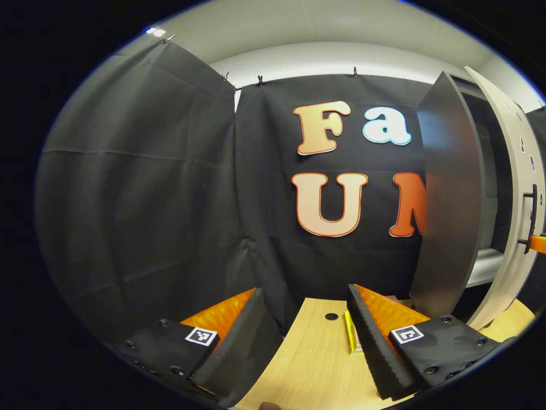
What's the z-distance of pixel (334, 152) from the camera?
It's roughly 28.8 inches from the lens.

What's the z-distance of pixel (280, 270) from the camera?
It's roughly 32.7 inches from the lens.

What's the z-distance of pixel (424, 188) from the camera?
It's roughly 21.7 inches from the lens.

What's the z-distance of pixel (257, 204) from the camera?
It's roughly 32.7 inches from the lens.

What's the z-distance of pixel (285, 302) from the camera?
It's roughly 33.1 inches from the lens.

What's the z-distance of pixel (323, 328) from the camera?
It's roughly 19.5 inches from the lens.

